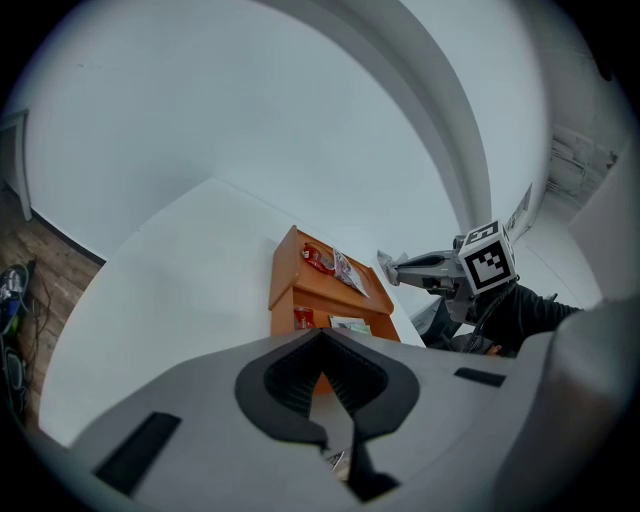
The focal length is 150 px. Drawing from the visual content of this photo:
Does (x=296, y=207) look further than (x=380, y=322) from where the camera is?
Yes

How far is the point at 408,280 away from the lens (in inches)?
9.36

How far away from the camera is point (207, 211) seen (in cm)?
27.1

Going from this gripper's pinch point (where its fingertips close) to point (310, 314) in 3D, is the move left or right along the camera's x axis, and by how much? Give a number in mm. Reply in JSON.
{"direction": "left", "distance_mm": 24}

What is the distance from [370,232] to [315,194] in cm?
32.7

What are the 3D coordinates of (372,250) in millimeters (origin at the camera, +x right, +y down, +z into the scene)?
(276, -28, 773)

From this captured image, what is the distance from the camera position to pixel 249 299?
0.675 ft

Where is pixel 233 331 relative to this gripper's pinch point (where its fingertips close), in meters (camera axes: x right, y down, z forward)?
(-0.113, 0.039, 0.048)

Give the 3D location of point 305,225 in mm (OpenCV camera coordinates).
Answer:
(-57, -116, 570)

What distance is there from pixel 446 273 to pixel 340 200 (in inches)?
17.96

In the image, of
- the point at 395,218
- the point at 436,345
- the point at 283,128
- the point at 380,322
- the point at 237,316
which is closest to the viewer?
the point at 237,316

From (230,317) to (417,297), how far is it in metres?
1.60

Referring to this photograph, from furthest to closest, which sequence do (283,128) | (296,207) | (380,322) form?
(296,207) → (283,128) → (380,322)

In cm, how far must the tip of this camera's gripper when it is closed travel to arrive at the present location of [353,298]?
14.6

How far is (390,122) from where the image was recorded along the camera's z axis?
40.6cm

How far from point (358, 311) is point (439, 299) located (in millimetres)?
1578

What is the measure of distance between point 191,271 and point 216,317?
0.07 metres

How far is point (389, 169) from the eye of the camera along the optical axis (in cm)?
52.1

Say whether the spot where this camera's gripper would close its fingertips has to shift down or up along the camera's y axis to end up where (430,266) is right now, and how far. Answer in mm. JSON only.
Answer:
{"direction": "up", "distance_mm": 35}

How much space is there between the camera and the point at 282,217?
49.1 cm

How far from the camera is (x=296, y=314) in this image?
22.3 centimetres

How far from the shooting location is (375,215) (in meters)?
0.64

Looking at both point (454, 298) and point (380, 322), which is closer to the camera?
point (454, 298)

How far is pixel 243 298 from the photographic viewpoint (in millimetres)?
200

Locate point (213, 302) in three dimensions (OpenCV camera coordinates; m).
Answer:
(-0.137, 0.060, 0.165)

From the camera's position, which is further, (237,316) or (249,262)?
(249,262)

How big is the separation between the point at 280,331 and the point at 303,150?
0.49m
